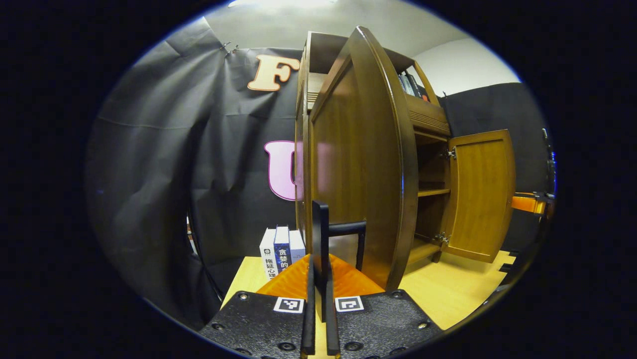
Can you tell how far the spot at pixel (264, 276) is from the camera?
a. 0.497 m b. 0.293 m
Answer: a.
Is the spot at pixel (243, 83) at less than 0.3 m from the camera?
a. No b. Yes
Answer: a.
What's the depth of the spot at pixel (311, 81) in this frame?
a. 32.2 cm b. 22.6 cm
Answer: a.
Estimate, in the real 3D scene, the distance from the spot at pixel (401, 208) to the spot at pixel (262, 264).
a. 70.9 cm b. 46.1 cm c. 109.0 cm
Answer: a.
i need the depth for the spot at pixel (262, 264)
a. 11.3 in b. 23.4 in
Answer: b.
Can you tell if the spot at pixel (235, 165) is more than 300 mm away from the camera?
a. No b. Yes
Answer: b.
